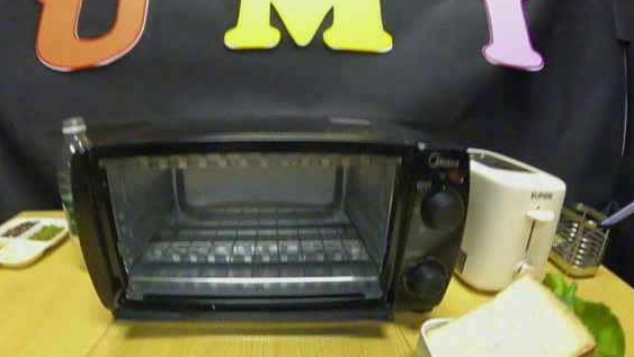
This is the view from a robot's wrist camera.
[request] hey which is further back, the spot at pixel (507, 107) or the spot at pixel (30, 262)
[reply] spot at pixel (507, 107)
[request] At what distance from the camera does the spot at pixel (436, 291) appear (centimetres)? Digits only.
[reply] 29.0
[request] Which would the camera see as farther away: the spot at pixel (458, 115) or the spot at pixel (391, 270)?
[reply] spot at pixel (458, 115)
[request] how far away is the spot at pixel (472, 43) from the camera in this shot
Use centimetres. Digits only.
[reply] 68.6
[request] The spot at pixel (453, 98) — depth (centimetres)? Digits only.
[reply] 71.0
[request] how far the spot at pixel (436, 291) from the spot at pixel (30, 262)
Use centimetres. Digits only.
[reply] 51.3
